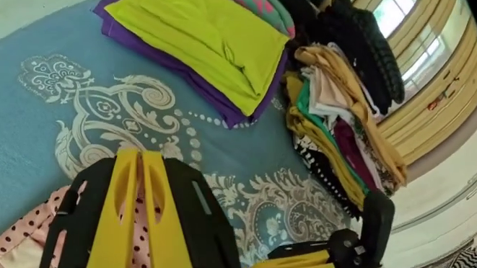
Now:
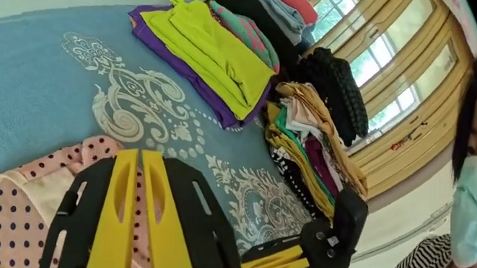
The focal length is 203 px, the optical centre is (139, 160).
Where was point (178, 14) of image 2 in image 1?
out of view
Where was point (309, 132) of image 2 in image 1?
[338, 115]
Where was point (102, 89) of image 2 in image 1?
[66, 124]
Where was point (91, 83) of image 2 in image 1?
[52, 119]
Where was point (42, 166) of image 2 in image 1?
[8, 239]
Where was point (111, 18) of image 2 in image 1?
[79, 18]
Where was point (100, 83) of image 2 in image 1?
[63, 116]
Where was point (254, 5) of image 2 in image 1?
out of view
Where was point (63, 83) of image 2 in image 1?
[22, 131]
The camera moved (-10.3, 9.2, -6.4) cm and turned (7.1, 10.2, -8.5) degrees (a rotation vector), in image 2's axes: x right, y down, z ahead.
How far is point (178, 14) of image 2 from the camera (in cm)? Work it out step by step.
Same point in image 1: out of view, so can't triangulate
Estimated depth: about 51.8 cm
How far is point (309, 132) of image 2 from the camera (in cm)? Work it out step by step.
Same point in image 1: (338, 115)
Lens distortion: too large to triangulate
Estimated depth: about 47.8 cm
